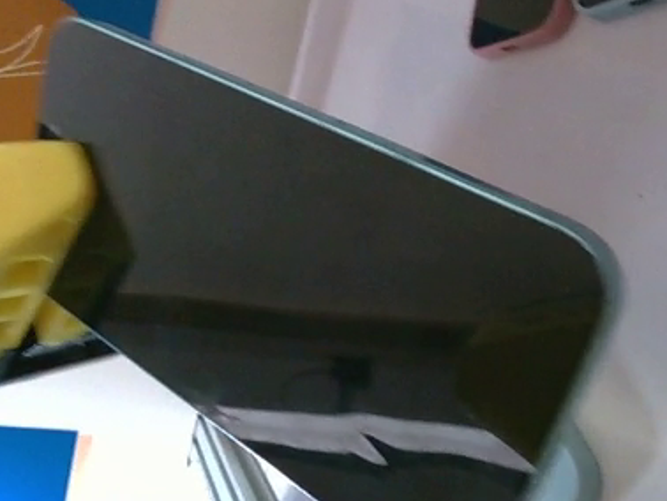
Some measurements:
[request] pixel (491,454) vs pixel (173,173), which is further away
Use a full sentence.
[reply] Looking at pixel (491,454) and pixel (173,173), the one further back is pixel (173,173).
[request] Who's closer to the camera, pixel (514,46) or pixel (627,226)? Use a full sentence.
[reply] Depth-wise, of pixel (514,46) and pixel (627,226), the nearer is pixel (627,226).
[request] Give the depth of pixel (240,482) relative to the camera. Report lengths in inches. Use a full sentence.
[reply] Pixel (240,482) lies at roughly 23.7 in from the camera.
[request] Estimate how far from the lens pixel (484,357) is. Report lengths in inches. Use a full sentence.
[reply] The z-distance from the camera to pixel (484,357) is 4.4 in.
[request] the depth at pixel (313,9)? Report lengths in inches. Use a full sentence.
[reply] Pixel (313,9) is at a depth of 26.5 in.
